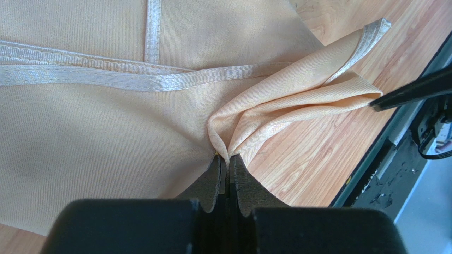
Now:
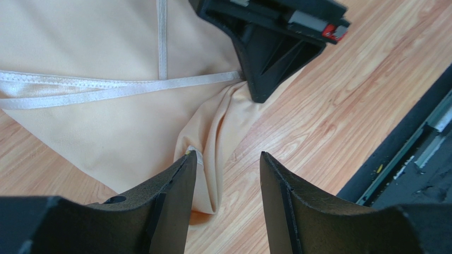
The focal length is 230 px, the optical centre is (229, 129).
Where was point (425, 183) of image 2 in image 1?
[378, 192]
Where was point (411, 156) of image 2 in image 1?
[376, 170]
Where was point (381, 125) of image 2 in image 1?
[363, 143]
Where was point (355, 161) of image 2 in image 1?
[339, 182]
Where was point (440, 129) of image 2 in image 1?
[396, 144]
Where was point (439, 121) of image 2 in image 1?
[396, 137]
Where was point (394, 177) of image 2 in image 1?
[362, 191]
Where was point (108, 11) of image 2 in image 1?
out of view
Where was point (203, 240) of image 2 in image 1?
out of view
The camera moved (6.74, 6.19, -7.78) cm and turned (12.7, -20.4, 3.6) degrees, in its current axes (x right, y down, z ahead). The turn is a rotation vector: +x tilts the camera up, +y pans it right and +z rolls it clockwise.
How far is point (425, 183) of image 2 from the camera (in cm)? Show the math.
In image 1: (378, 192)
Lens distortion: small
With the camera's turn undone = (378, 192) rotated by (-12.7, 20.4, -3.6) degrees = (580, 277)
Shift in x = 580 - 425 = 155 px
Pixels from centre = 580 - 229 = 351 px
Depth = (focal length * move right - pixels from centre * move ahead) / shift = (230 * 6.74 - 351 * (-7.78)) / 155 = (1550.2 - (-2730.78)) / 155 = 4280.98 / 155 = 27.6 cm
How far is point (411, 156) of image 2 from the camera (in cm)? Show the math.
In image 1: (376, 170)
Lens distortion: small
With the camera's turn undone = (376, 170) rotated by (-12.7, 20.4, -3.6) degrees = (563, 239)
Shift in x = 563 - 411 = 152 px
Pixels from centre = 563 - 229 = 334 px
Depth = (focal length * move right - pixels from centre * move ahead) / shift = (230 * 6.74 - 334 * (-7.78)) / 152 = (1550.2 - (-2598.52)) / 152 = 4148.72 / 152 = 27.3 cm
